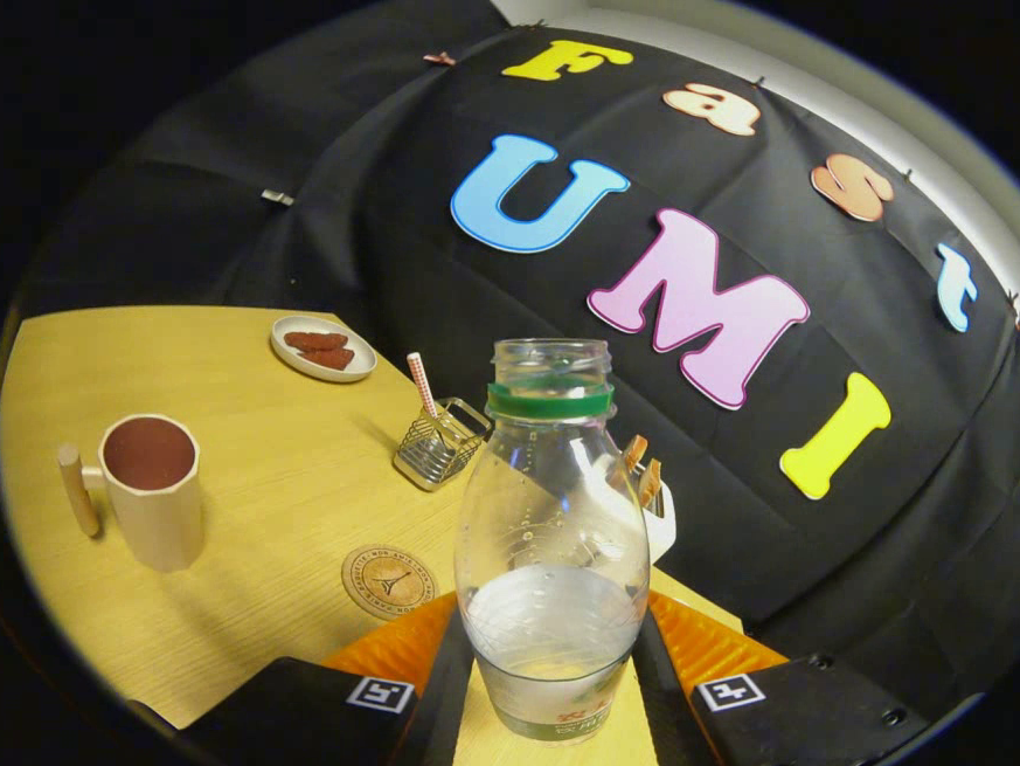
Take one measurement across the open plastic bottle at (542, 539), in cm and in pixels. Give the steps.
Real size ≈ 5.2 cm
Edge pixels: (457, 539), (646, 539)
Size in pixels = 646 - 457 = 189 px
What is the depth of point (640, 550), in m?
0.101
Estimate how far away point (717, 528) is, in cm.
68.8
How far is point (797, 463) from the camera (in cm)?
63.5
